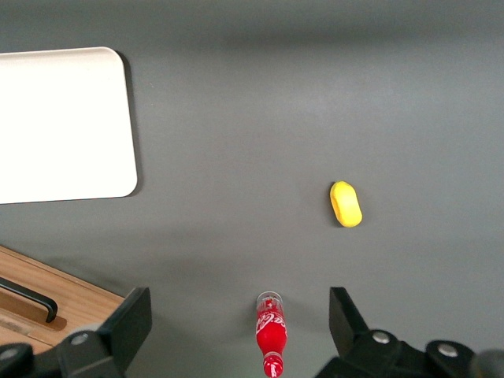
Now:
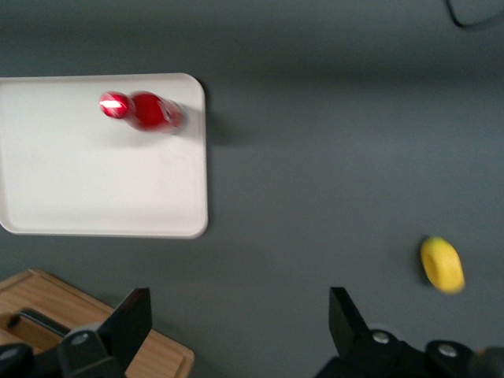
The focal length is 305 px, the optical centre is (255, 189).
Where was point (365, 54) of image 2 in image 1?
[265, 21]
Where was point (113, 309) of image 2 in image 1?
[59, 269]
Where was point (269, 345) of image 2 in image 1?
[205, 291]
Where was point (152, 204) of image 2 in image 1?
[86, 169]
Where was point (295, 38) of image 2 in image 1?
[202, 9]
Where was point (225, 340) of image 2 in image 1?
[165, 290]
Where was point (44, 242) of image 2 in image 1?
out of view
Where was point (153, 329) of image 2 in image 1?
[98, 285]
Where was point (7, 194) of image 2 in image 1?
out of view
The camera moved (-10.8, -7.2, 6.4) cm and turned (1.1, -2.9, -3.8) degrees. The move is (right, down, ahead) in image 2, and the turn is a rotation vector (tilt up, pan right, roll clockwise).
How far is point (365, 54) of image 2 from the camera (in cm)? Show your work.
Match in image 1: (265, 21)
Lens distortion: small
Without the rotation = (265, 21) rotated by (-1.1, 2.9, 3.8) degrees = (291, 29)
Shift in x = 291 - 365 = -74 px
Pixels from centre = 291 - 255 = 36 px
Depth = (focal length × move right - pixels from centre × move ahead) / shift = (305 × (-10.8) - 36 × 6.4) / (-74) = (-3294 - 230.4) / (-74) = -3524.4 / (-74) = 47.6 cm
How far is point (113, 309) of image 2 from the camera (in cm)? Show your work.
Match in image 1: (59, 269)
Lens distortion: small
Without the rotation = (59, 269) rotated by (-1.1, 2.9, 3.8) degrees = (74, 260)
Shift in y = 260 - 309 = -49 px
Pixels from centre = 260 - 189 = 71 px
Depth = (focal length × move down - pixels from centre × move ahead) / shift = (305 × (-7.2) - 71 × 6.4) / (-49) = (-2196 - 454.4) / (-49) = -2650.4 / (-49) = 54.1 cm
